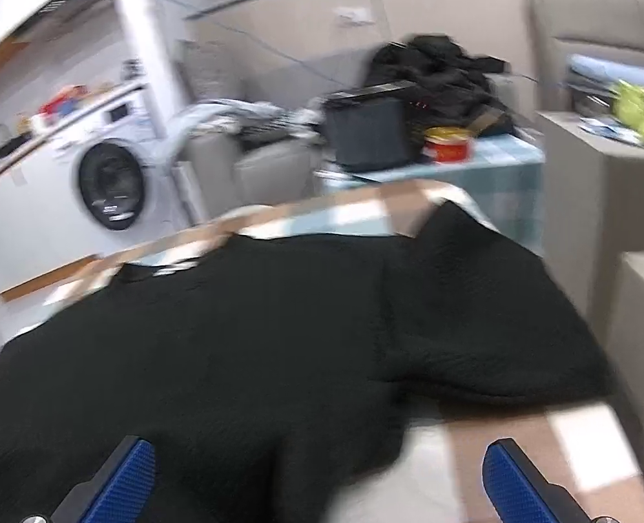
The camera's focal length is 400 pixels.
[request] Depth estimate for the spot at pixel x=582, y=228, please. (in mm)
[reply] 619
[request] How far is the spot at pixel x=192, y=157 from where the picture was taken (mm)?
[reply] 1620
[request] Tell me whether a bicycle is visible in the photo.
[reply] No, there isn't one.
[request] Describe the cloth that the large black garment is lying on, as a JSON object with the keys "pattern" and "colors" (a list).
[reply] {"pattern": "checked", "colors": ["brown", "white"]}
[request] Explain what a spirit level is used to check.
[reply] A spirit level is used to check whether a surface is perfectly horizontal or vertical.
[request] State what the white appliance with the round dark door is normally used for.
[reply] Washing clothes
